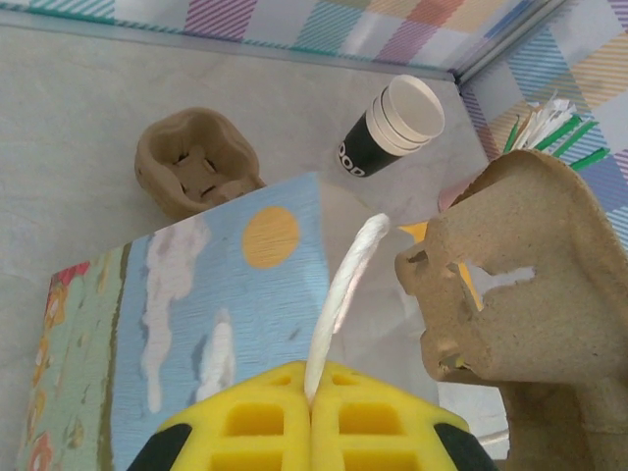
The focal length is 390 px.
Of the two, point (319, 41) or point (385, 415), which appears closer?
point (385, 415)

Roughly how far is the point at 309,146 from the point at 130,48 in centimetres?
25.9

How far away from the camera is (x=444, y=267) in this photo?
0.471 ft

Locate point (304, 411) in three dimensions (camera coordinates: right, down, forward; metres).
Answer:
(-0.001, 0.030, 0.067)

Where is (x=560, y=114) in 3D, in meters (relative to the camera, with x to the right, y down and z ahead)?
(0.337, -0.163, 0.509)

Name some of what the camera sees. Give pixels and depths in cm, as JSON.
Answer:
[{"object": "brown pulp cup carrier", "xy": [530, 285], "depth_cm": 13.3}]

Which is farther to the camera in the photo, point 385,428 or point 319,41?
point 319,41

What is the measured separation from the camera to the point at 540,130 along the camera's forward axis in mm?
525

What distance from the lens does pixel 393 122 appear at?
45.4 cm

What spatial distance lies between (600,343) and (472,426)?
0.482 m

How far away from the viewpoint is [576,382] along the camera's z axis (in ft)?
0.408

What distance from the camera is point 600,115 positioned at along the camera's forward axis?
2.164 feet

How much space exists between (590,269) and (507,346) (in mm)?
37

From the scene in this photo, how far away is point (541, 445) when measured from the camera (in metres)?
0.142

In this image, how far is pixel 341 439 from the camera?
0.059 m

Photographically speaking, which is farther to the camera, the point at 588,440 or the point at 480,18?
the point at 480,18

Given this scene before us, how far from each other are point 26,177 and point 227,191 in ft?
0.647

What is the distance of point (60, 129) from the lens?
1.323 feet
